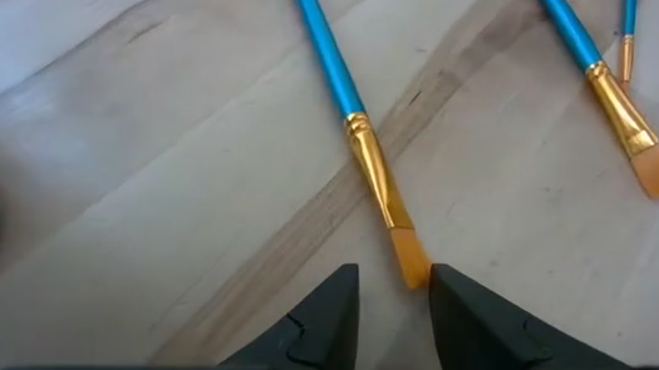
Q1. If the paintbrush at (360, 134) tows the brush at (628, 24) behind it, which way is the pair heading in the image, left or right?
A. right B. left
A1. B. left

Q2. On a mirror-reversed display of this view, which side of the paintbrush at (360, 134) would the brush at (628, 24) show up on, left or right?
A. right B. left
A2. B. left

